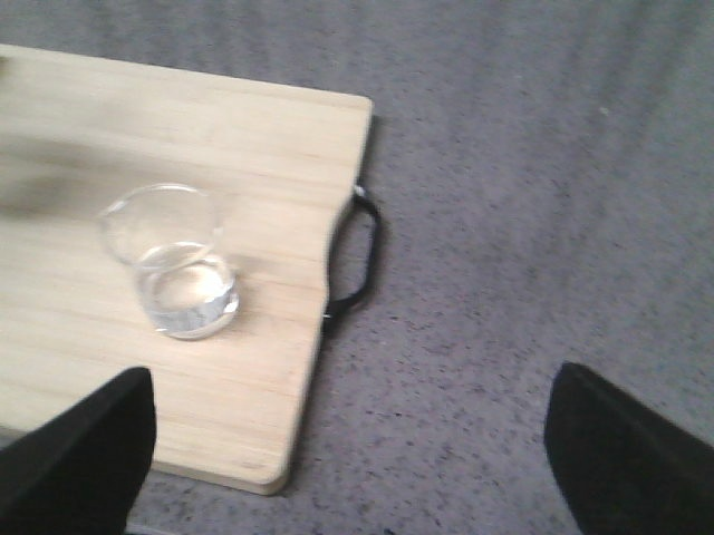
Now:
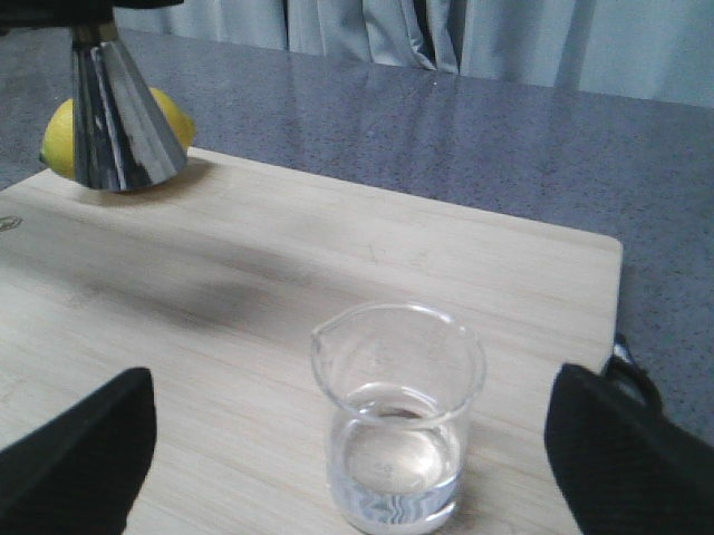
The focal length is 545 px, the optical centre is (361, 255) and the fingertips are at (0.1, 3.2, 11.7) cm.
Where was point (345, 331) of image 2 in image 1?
[125, 211]
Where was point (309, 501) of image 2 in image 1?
[135, 327]
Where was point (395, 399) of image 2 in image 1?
[178, 252]
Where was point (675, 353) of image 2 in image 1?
[403, 185]
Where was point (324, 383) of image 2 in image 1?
[116, 254]
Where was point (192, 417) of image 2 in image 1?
[36, 287]
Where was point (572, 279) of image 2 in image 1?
[330, 137]
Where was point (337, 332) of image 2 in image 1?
[123, 213]
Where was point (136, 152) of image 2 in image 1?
out of view
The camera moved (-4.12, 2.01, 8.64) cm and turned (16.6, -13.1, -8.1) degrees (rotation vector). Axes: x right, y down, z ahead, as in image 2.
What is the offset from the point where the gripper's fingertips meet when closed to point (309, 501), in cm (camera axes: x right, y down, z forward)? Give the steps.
Match in image 1: (135, 327)
Lens distortion: small
With the camera's turn undone = (135, 327) rotated by (-16.6, 13.1, 8.1) degrees = (241, 462)
Disparity in x = 241 - 309 = -68 px
Pixels from centre = 241 - 361 = -120 px
Depth = (focal length * move right - pixels from centre * move ahead) / disparity = (545 * (-4.12) - (-120) * 8.64) / (-68) = (-2245.4 - (-1036.8)) / (-68) = -1208.6 / (-68) = 17.8 cm
Right of the camera = (x - centre x) * depth / focal length = (309 - 361) * 17.8 / 545 = -1.7 cm
Down from the camera = (y - centre y) * depth / focal length = (501 - 255) * 17.8 / 545 = 8.0 cm
Offset = (right, down, depth) - fingertips = (-1.7, 8.0, 17.8) - (0.1, 3.2, 11.7) = (-1.8, 4.8, 6.1) cm
Between the fingers? no
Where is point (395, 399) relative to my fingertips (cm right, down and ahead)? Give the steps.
Match in image 1: (178, 252)
Lens distortion: small
With the camera's turn undone = (178, 252) rotated by (-16.6, 13.1, 8.1) degrees = (296, 393)
Disparity in x = 296 - 395 = -99 px
Pixels from centre = 296 - 361 = -65 px
Depth = (focal length * move right - pixels from centre * move ahead) / disparity = (545 * (-4.12) - (-65) * 8.64) / (-99) = (-2245.4 - (-561.6)) / (-99) = -1683.8 / (-99) = 17.0 cm
Right of the camera = (x - centre x) * depth / focal length = (395 - 361) * 17.0 / 545 = 1.1 cm
Down from the camera = (y - centre y) * depth / focal length = (399 - 255) * 17.0 / 545 = 4.5 cm
Offset = (right, down, depth) - fingertips = (1.1, 4.5, 17.0) - (0.1, 3.2, 11.7) = (1.0, 1.3, 5.3) cm
Between the fingers? no
